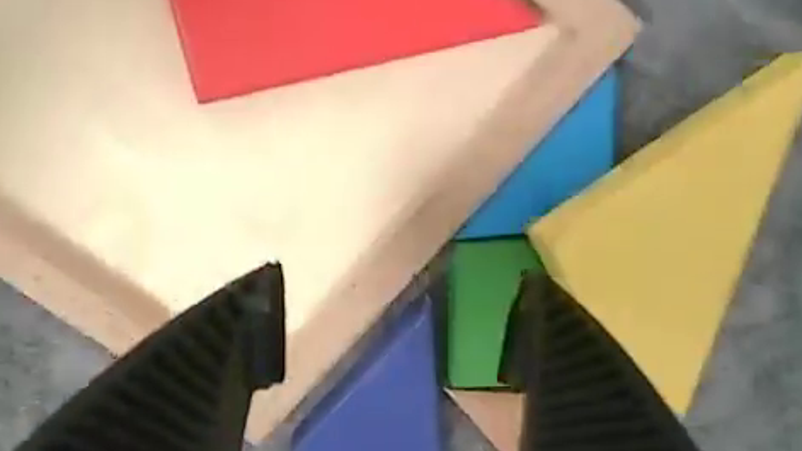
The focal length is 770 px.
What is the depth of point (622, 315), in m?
0.154
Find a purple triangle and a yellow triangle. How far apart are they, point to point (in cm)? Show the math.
Purple triangle: pixel (385, 426), depth ~ 17.0 cm
Yellow triangle: pixel (675, 222), depth ~ 15.4 cm
Gap across the image ~ 7.3 cm
Depth gap = 17.0 - 15.4 = 1.6 cm
Straight-line distance = sqrt(gap across the image**2 + depth gap**2) = sqrt(7.3**2 + 1.6**2) = 7.5 cm
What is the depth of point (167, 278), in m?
0.166
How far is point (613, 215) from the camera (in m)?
0.150
